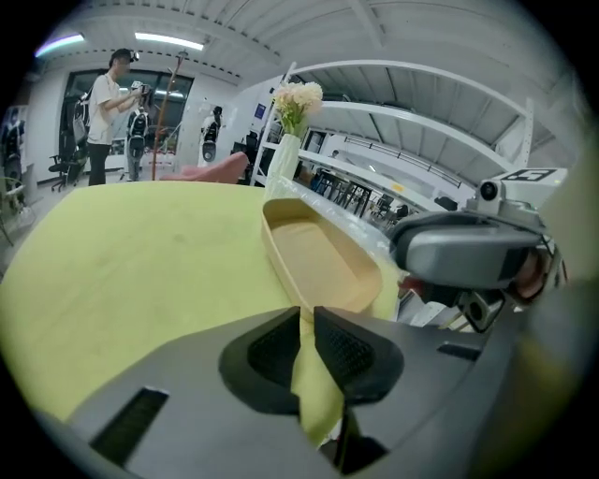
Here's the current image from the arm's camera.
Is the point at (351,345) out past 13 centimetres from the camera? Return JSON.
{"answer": false}
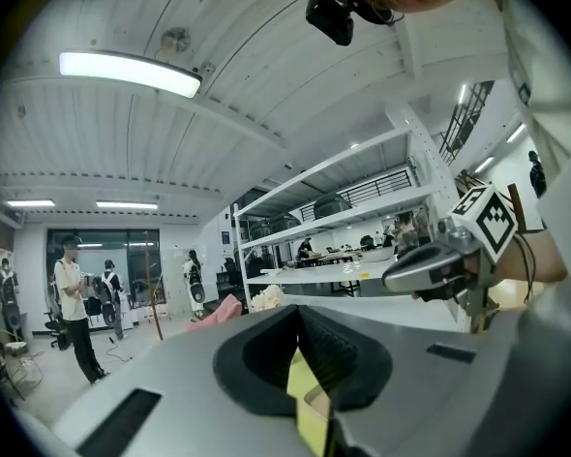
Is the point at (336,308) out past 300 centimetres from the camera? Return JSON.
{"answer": false}
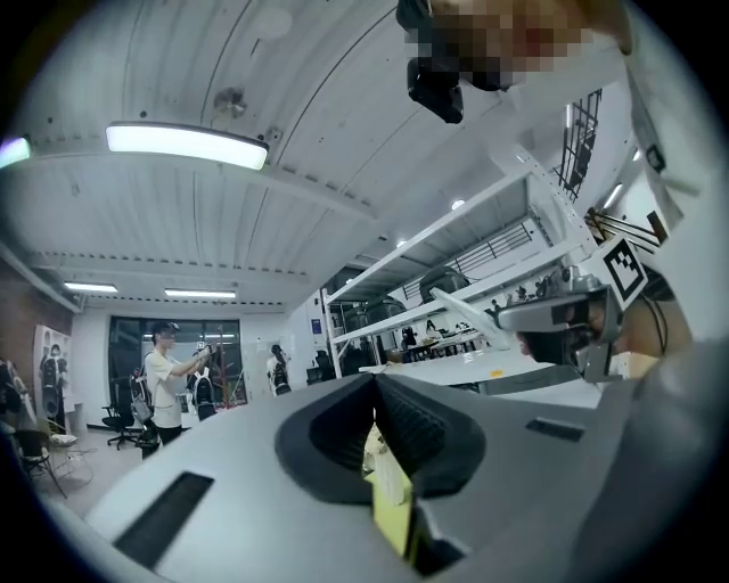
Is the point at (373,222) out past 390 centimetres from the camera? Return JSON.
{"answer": false}
